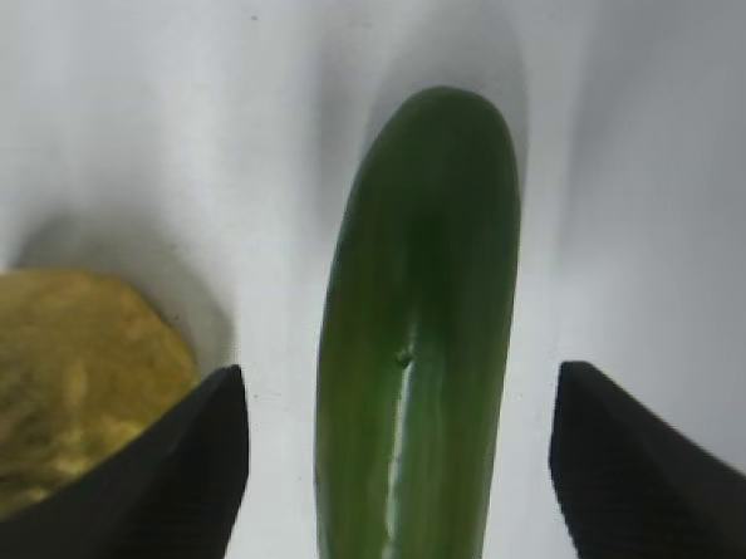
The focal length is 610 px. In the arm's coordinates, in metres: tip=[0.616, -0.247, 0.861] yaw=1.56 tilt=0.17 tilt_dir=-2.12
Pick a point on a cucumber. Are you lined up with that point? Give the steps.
Cucumber: at (422, 327)
Spot straight below the gripper: (407, 372)
Gap right in the picture ≈ 0.003 m
Gap up in the picture ≈ 0.010 m
Picture right, in the arm's axes = (cos(yaw), sin(yaw)) = (cos(1.56), sin(1.56)) = (0.011, 1.000)
Picture up, in the arm's axes = (-sin(yaw), cos(yaw)) = (-1.000, 0.011)
Move = gap right · picture right + gap up · picture up = 0.003 · (0.011, 1.000) + 0.010 · (-1.000, 0.011) = (-0.010, 0.003) m
New position = tip + move = (0.616, -0.247) + (-0.010, 0.003) = (0.606, -0.244) m
Distance to move = √((-0.010)² + 0.003²) = 0.010 m
Lined up (within 0.02 m)? 0.010 < 0.02, so yes
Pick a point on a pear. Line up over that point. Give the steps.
Pear: at (75, 366)
Spot straight below the gripper: (407, 372)
Gap right in the picture ≈ -0.076 m
Gap up in the picture ≈ -0.002 m
Picture right, in the arm's axes = (cos(yaw), sin(yaw)) = (cos(1.56), sin(1.56)) = (0.011, 1.000)
Picture up, in the arm's axes = (-sin(yaw), cos(yaw)) = (-1.000, 0.011)
Move = gap right · picture right + gap up · picture up = -0.076 · (0.011, 1.000) + (-0.002) · (-1.000, 0.011) = (0.001, -0.076) m
New position = tip + move = (0.616, -0.247) + (0.001, -0.076) = (0.617, -0.323) m
Distance to move = √(0.001² + (-0.076)²) = 0.076 m
Already lined up (within 0.02 m)? 0.076 ≥ 0.02, so no
